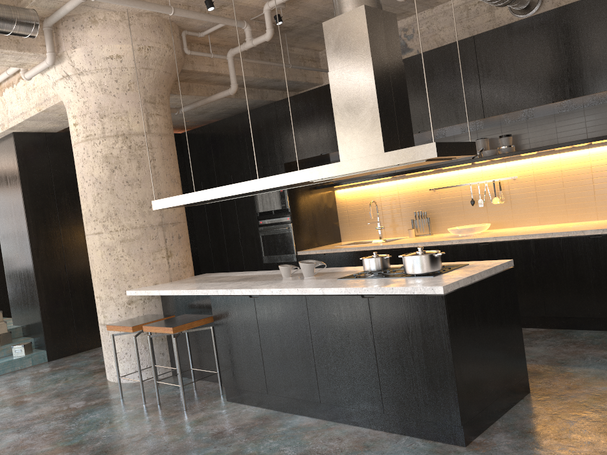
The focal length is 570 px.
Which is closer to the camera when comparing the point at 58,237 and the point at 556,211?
the point at 556,211

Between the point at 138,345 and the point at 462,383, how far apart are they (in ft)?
11.8

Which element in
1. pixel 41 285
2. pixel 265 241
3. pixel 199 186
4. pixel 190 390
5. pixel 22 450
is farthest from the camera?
pixel 199 186

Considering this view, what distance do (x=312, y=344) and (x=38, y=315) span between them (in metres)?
4.95

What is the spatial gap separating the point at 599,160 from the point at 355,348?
3952 mm

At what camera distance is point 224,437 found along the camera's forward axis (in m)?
4.00

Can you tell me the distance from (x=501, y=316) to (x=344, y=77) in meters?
1.92

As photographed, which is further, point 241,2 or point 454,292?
point 241,2

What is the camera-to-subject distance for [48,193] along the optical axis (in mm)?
7665

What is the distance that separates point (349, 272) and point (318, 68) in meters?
4.08

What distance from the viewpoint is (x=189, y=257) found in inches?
247

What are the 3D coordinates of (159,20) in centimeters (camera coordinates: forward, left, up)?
(585, 147, 211)

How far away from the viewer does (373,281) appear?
391cm

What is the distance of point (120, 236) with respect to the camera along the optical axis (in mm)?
5791

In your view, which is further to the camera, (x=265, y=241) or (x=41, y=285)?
(x=265, y=241)

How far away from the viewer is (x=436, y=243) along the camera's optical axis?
6.43 m

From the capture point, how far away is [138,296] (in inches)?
229

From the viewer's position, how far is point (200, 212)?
9202 mm

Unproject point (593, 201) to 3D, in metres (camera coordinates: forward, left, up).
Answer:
(6.21, -3.13, 0.28)

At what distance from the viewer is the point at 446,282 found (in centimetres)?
342

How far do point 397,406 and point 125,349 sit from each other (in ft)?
10.7

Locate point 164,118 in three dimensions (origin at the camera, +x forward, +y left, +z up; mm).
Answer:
(6117, 1485, 1167)

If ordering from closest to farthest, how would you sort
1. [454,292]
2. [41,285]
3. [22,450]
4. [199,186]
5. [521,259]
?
1. [454,292]
2. [22,450]
3. [521,259]
4. [41,285]
5. [199,186]
